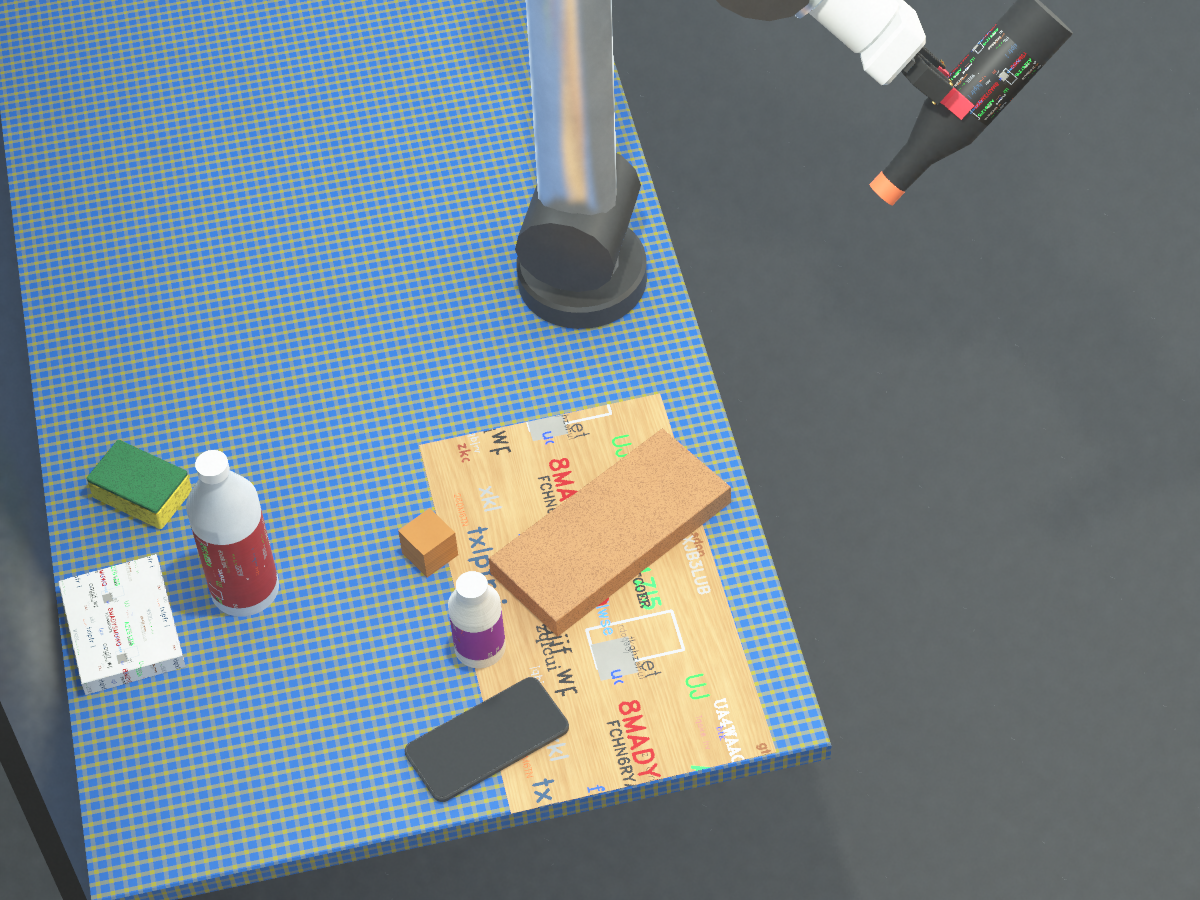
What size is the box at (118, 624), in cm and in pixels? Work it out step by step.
Real size: about 10.0 cm
Opposite edges: (71, 637), (171, 611)
Apparent size = sqrt((171 - 71)^2 + (637 - 611)^2) = 103 px
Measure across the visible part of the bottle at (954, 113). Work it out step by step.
Real size: about 23.3 cm
Opposite edges: (880, 195), (1050, 10)
Apparent size = sqrt((1050 - 880)^2 + (195 - 10)^2) = 251 px
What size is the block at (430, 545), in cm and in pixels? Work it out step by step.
Real size: about 5.5 cm
Opposite edges: (412, 520), (444, 564)
Apparent size = sqrt((444 - 412)^2 + (564 - 520)^2) = 54 px
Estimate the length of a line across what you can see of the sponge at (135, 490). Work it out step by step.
Real size: about 6.5 cm
Opposite edges: (125, 512), (152, 455)
Apparent size = sqrt((152 - 125)^2 + (512 - 455)^2) = 63 px
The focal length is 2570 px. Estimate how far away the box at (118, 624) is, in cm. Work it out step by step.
Depth = focal length * real size / apparent size = 2570 * 10.0 / 103 = 249.5 cm
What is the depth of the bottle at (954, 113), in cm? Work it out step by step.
Depth = focal length * real size / apparent size = 2570 * 23.3 / 251 = 238.6 cm
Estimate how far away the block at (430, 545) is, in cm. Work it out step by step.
Depth = focal length * real size / apparent size = 2570 * 5.5 / 54 = 261.8 cm
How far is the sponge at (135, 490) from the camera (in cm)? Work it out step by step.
Depth = focal length * real size / apparent size = 2570 * 6.5 / 63 = 265.2 cm
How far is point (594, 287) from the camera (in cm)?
268.7
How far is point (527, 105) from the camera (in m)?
2.934
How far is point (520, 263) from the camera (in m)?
2.749
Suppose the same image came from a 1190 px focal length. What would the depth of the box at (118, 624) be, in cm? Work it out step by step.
Depth = focal length * real size / apparent size = 1190 * 10.0 / 103 = 115.5 cm
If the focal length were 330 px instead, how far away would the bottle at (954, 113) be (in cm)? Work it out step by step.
Depth = focal length * real size / apparent size = 330 * 23.3 / 251 = 30.6 cm
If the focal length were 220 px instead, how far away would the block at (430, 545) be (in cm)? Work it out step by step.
Depth = focal length * real size / apparent size = 220 * 5.5 / 54 = 22.4 cm
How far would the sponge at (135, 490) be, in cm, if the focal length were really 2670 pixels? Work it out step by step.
Depth = focal length * real size / apparent size = 2670 * 6.5 / 63 = 275.5 cm
